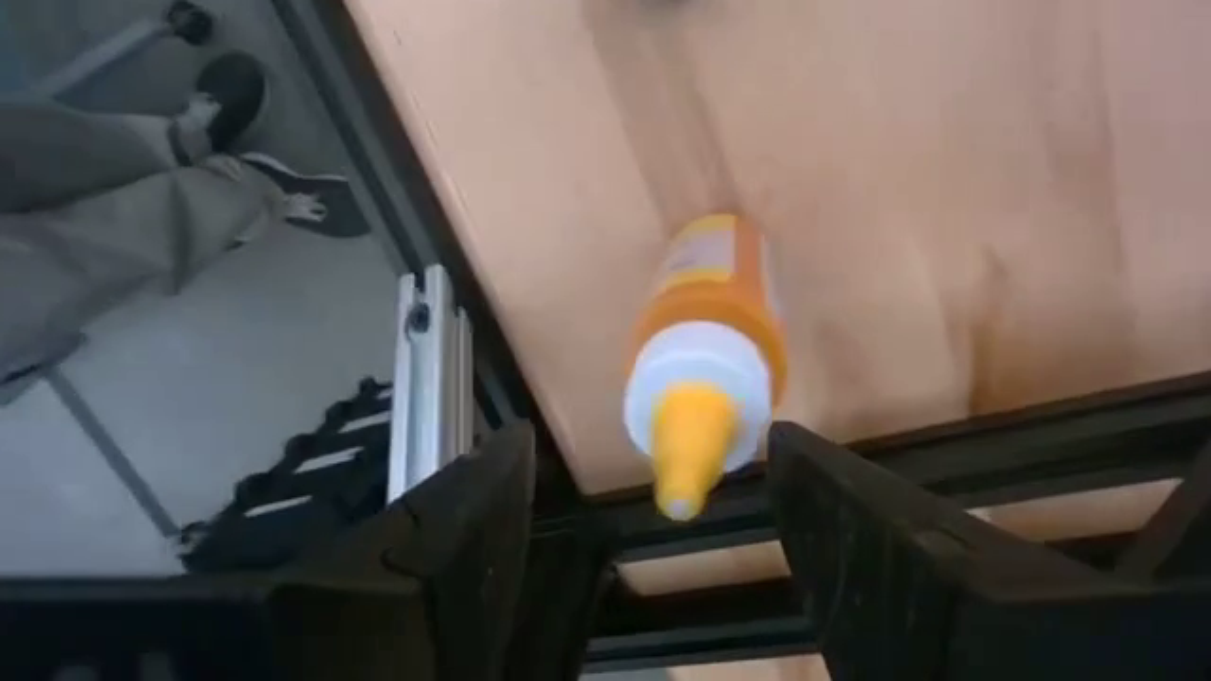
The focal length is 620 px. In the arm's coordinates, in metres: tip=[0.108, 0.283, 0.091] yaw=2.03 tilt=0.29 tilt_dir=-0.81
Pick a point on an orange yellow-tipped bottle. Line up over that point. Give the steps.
Orange yellow-tipped bottle: pixel (708, 371)
Spot straight below the gripper: (720, 272)
Offset right in the picture ≈ 0.006 m
Offset up in the picture ≈ 0.009 m (measured parallel to the ground, though from here the point appears below the landing spot)
Picture right, in the arm's axes = (cos(yaw), sin(yaw)) = (cos(2.03), sin(2.03)) = (-0.443, 0.896)
Picture up, in the arm's axes = (-sin(yaw), cos(yaw)) = (-0.896, -0.443)
Move = offset right × picture right + offset up × picture up = 0.006 × (-0.443, 0.896) + 0.009 × (-0.896, -0.443) = (-0.011, 0.001) m
Goal = tip + move = (0.108, 0.283) + (-0.011, 0.001) = (0.097, 0.284) m
Length of the move = √((-0.011)² + 0.001²) = 0.011 m
Already lined up (within 0.02 m)? 0.011 < 0.02, so yes
